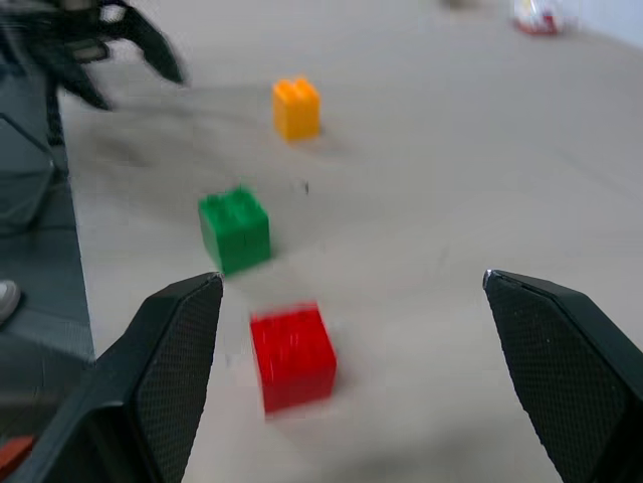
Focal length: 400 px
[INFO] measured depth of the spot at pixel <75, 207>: 26.1 cm
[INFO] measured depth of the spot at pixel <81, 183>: 27.8 cm
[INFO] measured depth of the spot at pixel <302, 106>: 31.8 cm
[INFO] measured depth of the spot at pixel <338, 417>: 16.9 cm
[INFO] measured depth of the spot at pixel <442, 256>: 24.3 cm
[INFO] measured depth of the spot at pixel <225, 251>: 21.3 cm
